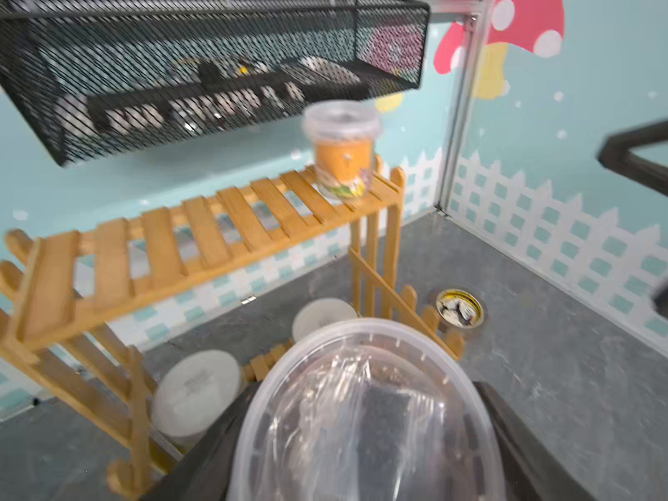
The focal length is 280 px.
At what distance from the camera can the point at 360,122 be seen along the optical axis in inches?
8.64

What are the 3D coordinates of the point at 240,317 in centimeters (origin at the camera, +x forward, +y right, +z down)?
(52.8, -16.4, 11.1)

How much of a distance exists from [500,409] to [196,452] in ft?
0.259

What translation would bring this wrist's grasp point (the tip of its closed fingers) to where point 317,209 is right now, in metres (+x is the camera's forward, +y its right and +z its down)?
(0.158, -0.025, -0.083)

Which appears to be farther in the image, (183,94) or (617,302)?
(617,302)

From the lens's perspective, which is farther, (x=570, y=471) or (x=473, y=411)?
(x=570, y=471)

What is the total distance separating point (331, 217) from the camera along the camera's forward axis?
245 mm

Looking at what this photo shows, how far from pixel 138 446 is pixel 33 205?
297 millimetres

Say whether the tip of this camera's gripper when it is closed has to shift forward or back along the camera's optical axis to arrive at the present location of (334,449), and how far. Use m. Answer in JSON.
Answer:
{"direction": "back", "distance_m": 0.018}

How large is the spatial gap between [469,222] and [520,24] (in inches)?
16.81

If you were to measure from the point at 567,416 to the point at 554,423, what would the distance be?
0.025 meters

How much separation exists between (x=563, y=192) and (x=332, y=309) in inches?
20.50

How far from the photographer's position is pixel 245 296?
0.601m

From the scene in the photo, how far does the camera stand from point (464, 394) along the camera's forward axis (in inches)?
3.06

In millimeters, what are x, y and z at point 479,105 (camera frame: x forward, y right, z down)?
(609, 340, -315)

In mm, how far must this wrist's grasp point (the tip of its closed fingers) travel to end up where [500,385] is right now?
413

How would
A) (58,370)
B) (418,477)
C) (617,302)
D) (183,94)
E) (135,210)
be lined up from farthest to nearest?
(617,302)
(135,210)
(183,94)
(58,370)
(418,477)

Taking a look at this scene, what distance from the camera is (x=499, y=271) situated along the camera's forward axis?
22.41 inches

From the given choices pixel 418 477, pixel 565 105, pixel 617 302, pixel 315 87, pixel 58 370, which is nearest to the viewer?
pixel 418 477

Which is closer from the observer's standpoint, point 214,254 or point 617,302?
point 214,254

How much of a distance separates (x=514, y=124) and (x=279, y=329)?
24.20 inches

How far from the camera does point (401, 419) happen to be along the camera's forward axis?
0.080m

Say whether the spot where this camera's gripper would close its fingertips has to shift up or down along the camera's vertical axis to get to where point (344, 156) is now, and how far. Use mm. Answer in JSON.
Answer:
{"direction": "up", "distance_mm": 121}

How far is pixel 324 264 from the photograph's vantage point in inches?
24.25

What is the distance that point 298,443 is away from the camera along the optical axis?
0.078 meters

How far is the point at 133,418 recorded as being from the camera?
0.269 m

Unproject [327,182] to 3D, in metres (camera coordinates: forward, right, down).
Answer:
(0.255, -0.004, -0.058)
